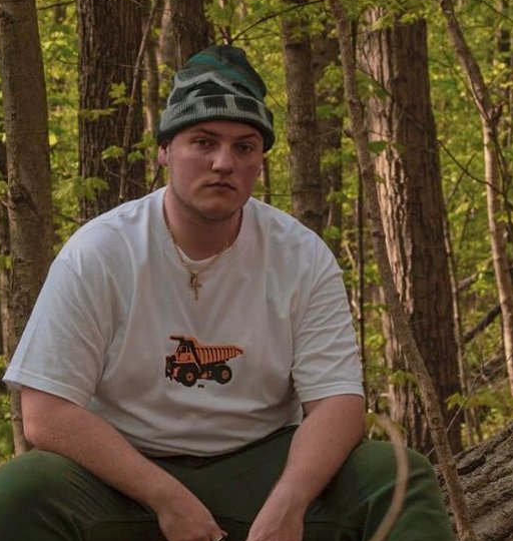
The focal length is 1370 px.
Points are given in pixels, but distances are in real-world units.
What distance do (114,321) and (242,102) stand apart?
0.75 metres

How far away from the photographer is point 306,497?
385 centimetres

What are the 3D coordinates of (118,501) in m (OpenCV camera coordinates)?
(-0.40, 0.68, 3.99)

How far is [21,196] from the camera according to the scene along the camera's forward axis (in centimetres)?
521

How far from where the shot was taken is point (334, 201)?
12385 mm

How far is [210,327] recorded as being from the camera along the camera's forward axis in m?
4.17

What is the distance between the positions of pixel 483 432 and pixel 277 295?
35.7 ft

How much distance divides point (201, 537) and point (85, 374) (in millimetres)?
587

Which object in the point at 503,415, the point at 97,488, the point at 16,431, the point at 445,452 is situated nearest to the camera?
the point at 445,452

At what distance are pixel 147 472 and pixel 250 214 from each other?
94 cm

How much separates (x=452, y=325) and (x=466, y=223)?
227 inches

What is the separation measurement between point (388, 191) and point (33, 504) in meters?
6.71

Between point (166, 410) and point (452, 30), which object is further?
point (452, 30)

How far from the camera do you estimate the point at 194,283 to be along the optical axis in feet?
13.7

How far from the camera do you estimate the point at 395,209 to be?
1013 centimetres

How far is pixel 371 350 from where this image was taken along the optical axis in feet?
53.5

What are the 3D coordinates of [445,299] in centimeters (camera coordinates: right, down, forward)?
(138, 21, 1004)

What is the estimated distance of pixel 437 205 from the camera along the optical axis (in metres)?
10.2

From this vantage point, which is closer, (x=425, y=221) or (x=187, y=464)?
(x=187, y=464)

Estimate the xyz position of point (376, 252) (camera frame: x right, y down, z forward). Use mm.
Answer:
(247, -35, 2842)

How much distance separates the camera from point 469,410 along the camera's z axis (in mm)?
11142

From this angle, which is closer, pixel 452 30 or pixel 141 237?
pixel 141 237

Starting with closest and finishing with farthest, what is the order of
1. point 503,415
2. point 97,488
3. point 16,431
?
point 97,488, point 16,431, point 503,415
